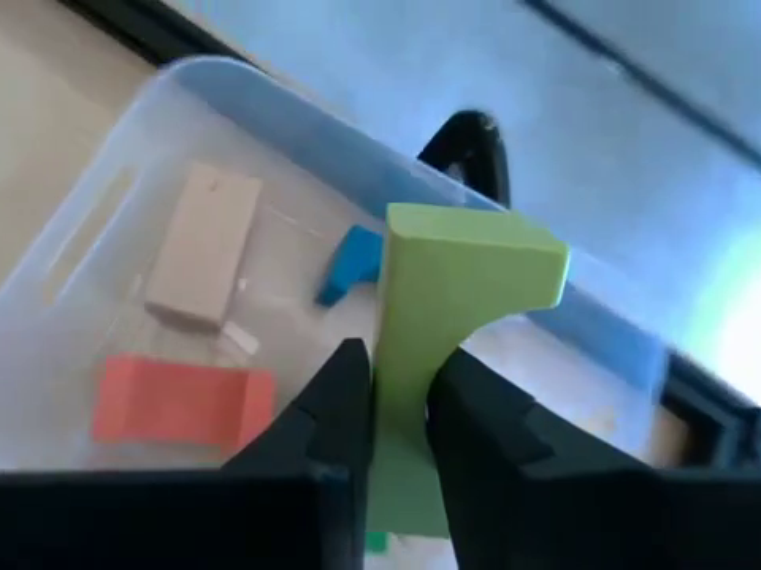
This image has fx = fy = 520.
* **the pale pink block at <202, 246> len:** 6.2 cm.
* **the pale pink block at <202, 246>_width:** 3.0 cm.
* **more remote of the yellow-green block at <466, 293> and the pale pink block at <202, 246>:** The pale pink block.
